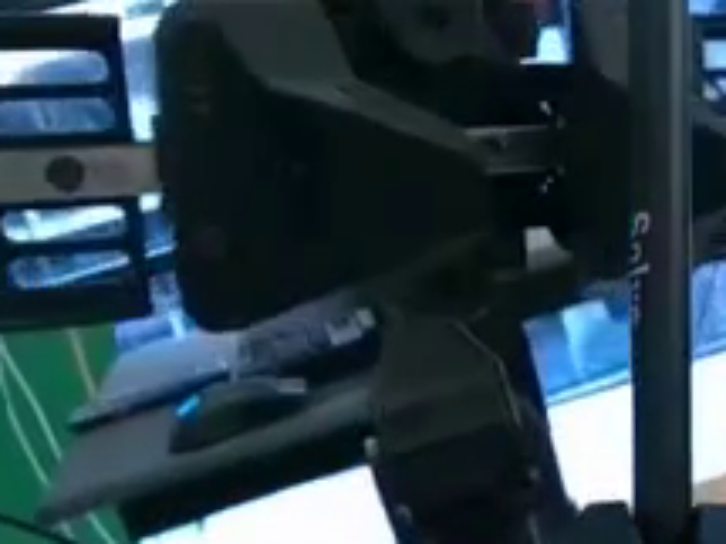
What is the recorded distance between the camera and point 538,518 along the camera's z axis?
0.551 meters

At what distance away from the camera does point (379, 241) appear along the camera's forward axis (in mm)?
165

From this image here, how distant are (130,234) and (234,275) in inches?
1.29

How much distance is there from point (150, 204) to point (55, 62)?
30 millimetres

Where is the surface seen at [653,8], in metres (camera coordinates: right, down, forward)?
(0.027, -0.025, 0.100)

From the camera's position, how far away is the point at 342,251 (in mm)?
175

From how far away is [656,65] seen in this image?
99 mm

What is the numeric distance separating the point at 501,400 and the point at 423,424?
0.127ft

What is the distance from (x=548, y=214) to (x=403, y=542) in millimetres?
353

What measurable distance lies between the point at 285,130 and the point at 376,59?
0.182 ft

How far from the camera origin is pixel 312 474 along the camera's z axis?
0.942 meters

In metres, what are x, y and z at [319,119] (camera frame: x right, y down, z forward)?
(-0.006, -0.023, 0.173)

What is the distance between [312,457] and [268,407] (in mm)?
64

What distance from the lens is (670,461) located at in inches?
3.71

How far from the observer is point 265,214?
0.196 metres

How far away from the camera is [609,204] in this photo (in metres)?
0.195

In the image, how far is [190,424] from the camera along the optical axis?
3.209 feet

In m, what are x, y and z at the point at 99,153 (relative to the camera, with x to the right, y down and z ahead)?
(-0.046, -0.021, 0.211)
